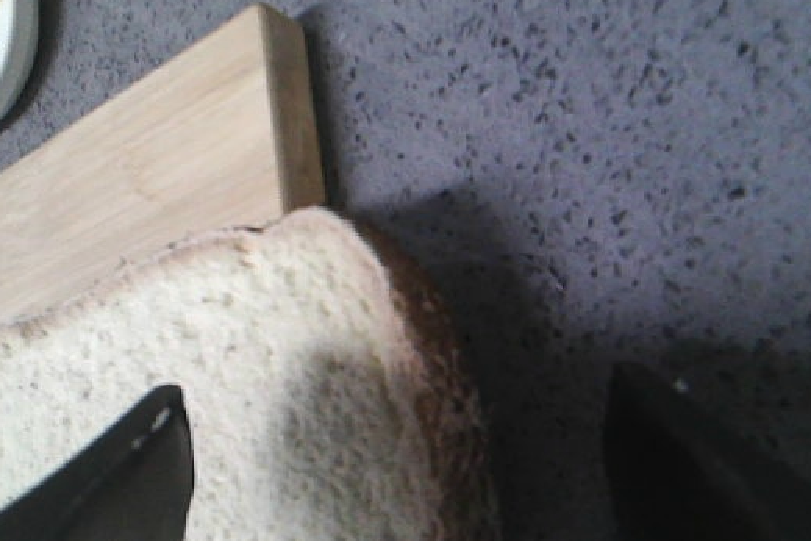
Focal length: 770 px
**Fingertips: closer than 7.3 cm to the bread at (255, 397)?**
yes

